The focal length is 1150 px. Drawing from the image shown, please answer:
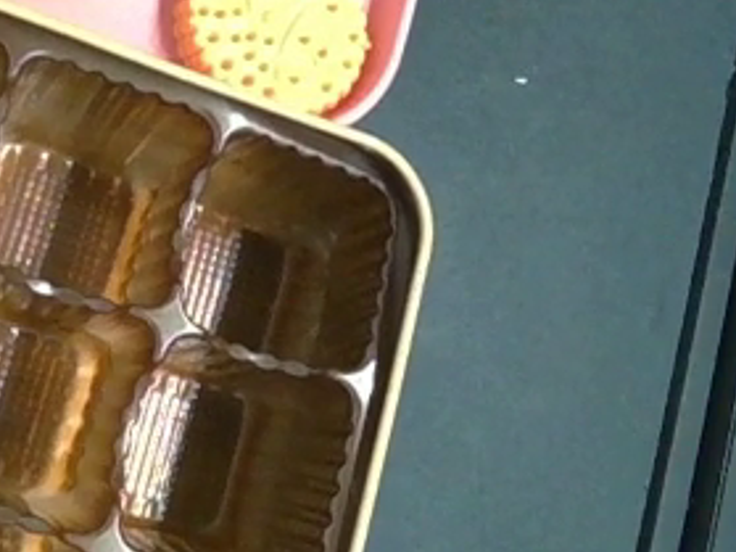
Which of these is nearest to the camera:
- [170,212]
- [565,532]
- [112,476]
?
[112,476]

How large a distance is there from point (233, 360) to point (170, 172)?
43mm

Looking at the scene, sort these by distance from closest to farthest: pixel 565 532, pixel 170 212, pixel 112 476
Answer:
pixel 112 476 < pixel 170 212 < pixel 565 532

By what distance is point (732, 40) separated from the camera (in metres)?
0.346

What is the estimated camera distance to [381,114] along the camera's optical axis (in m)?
0.297

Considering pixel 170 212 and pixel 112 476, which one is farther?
pixel 170 212

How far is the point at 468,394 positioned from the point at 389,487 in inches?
1.24

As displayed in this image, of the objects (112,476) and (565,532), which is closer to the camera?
(112,476)

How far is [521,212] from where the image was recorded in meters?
0.311

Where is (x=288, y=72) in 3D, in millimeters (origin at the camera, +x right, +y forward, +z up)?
(-19, 273, 49)

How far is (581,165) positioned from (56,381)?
155 mm

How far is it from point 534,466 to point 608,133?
0.093 m

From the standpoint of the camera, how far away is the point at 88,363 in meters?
0.246

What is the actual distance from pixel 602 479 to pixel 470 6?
5.09 inches

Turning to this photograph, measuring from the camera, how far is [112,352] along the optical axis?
238mm

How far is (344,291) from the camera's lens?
248mm

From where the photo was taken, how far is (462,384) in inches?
11.77

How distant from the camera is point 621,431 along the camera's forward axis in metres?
0.316

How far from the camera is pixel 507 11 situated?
0.316m

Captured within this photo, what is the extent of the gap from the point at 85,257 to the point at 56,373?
0.027 metres

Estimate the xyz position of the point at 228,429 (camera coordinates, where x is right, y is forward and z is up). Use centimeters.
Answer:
(-3.2, 26.3, -3.5)

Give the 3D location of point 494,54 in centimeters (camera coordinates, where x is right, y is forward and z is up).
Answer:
(3.3, 31.3, 6.0)
